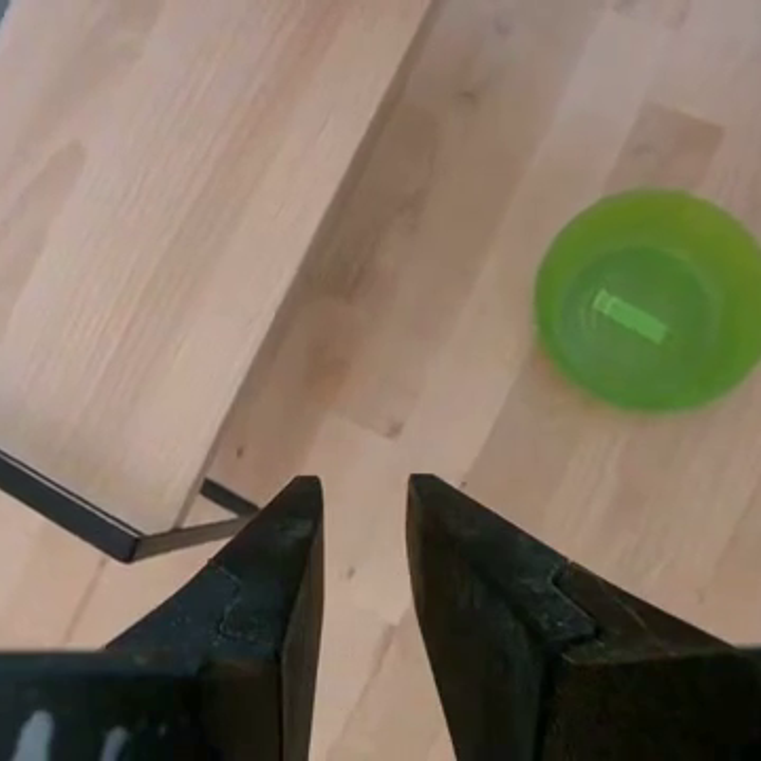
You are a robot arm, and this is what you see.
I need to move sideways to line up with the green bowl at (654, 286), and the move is 7 in to the right.
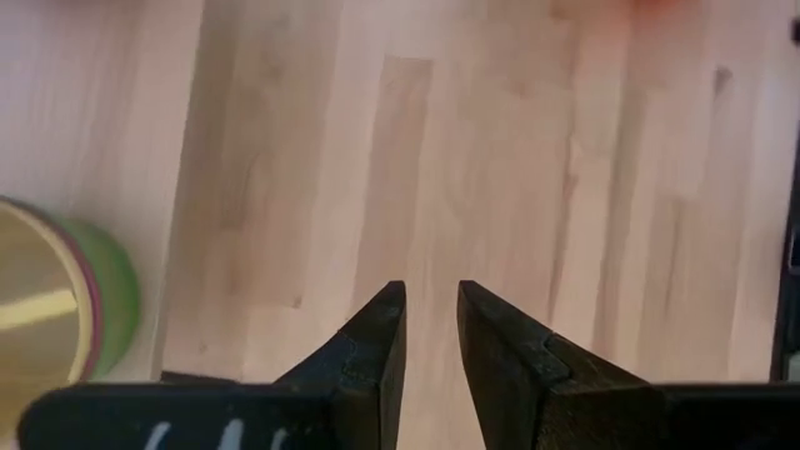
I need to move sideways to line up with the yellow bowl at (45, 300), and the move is 8 in to the left.
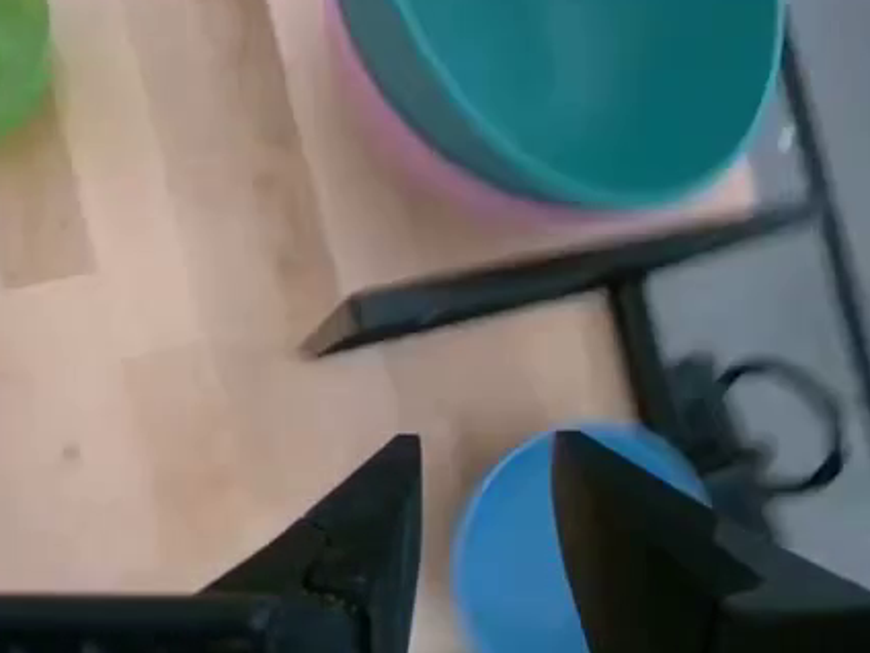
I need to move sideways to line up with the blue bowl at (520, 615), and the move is 2 in to the right.
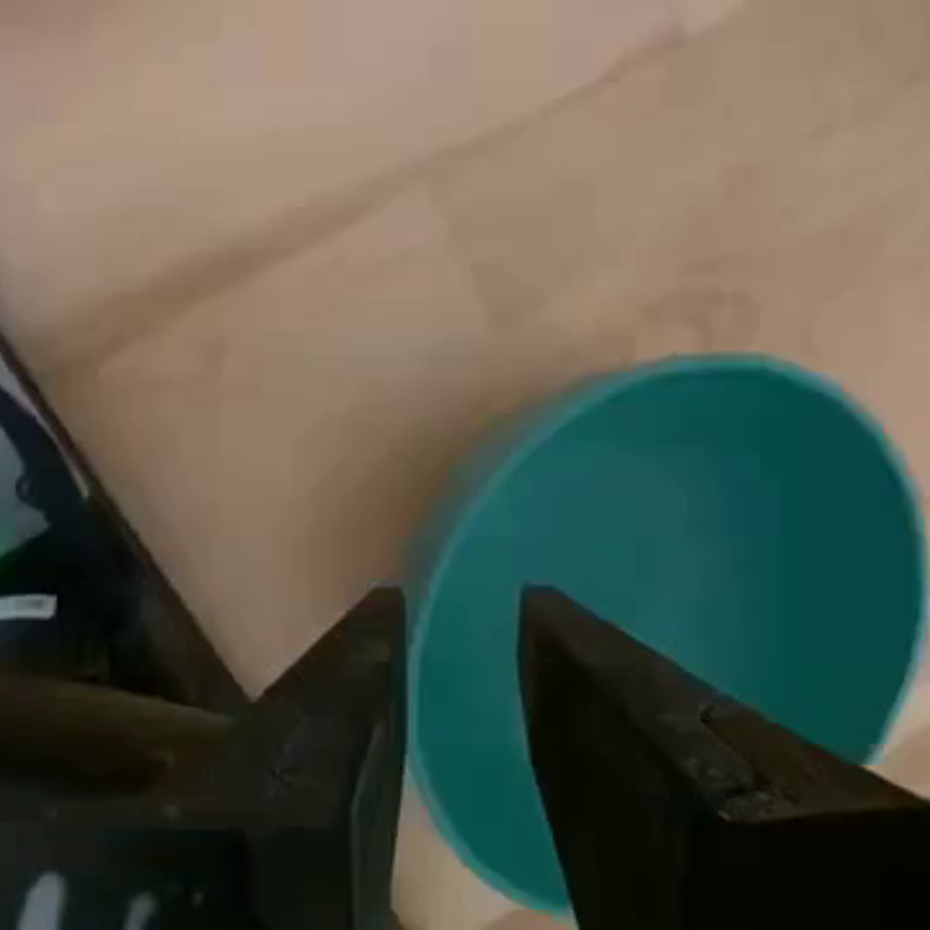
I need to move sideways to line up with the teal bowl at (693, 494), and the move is 3 in to the right.
